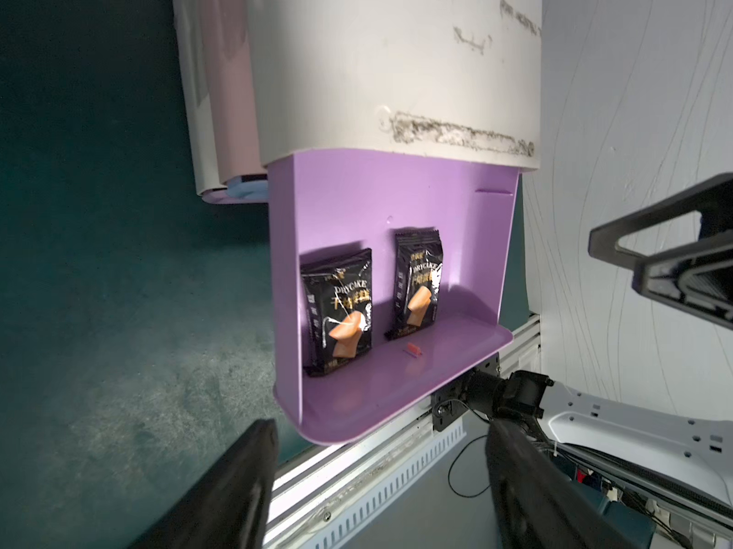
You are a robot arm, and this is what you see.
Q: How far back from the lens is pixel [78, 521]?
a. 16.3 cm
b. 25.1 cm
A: b
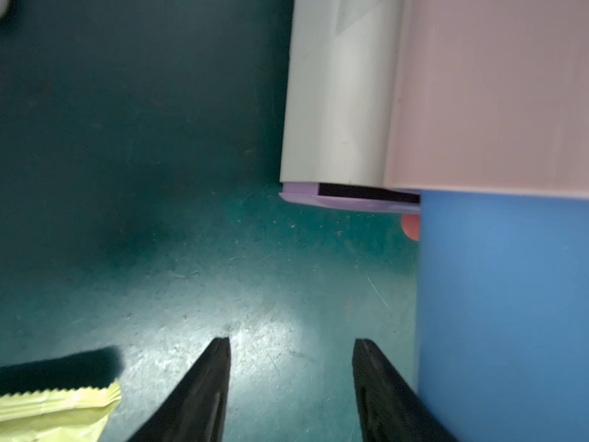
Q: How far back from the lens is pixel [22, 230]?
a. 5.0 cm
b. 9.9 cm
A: b
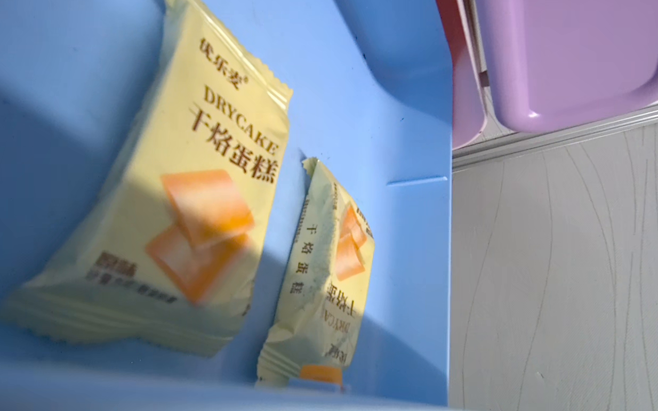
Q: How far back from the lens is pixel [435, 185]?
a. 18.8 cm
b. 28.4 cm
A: a
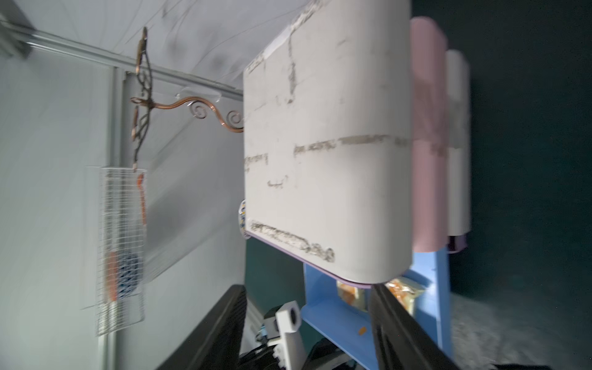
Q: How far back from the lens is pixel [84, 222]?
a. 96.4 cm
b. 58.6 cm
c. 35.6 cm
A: b
